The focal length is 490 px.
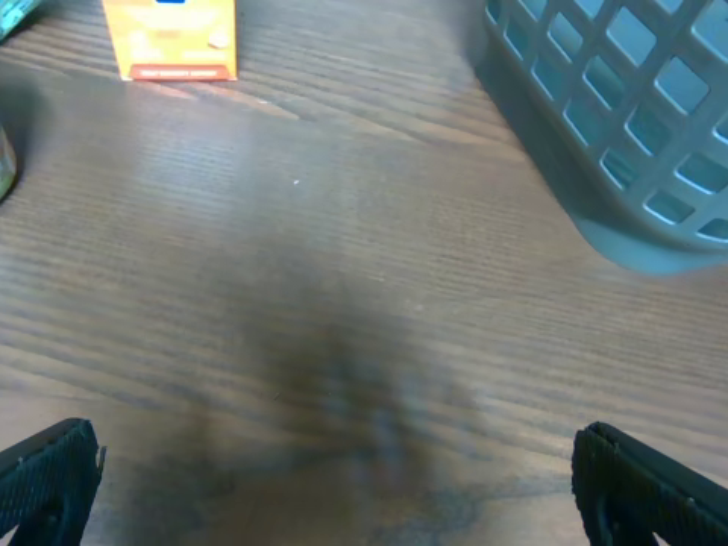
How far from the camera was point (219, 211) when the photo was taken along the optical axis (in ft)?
0.792

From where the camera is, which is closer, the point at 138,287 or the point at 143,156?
the point at 138,287

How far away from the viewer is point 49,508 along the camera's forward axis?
7.9 cm

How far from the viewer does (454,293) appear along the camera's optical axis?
0.242 meters

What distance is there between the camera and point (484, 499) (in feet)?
0.628

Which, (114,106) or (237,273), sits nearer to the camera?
(237,273)

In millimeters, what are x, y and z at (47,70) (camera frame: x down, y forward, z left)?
(-117, 272, 183)

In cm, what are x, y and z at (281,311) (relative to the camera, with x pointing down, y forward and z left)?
(1.7, 21.8, 3.7)

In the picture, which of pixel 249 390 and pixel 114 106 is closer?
pixel 249 390

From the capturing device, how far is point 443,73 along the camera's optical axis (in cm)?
34.3

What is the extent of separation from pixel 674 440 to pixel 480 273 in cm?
11.1

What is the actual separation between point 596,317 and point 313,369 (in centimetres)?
14.5

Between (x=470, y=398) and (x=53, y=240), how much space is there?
0.199 metres

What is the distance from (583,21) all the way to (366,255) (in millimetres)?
143

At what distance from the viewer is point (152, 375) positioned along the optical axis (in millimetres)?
191

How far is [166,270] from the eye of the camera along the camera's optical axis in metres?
0.217

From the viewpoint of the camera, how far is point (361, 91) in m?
0.314
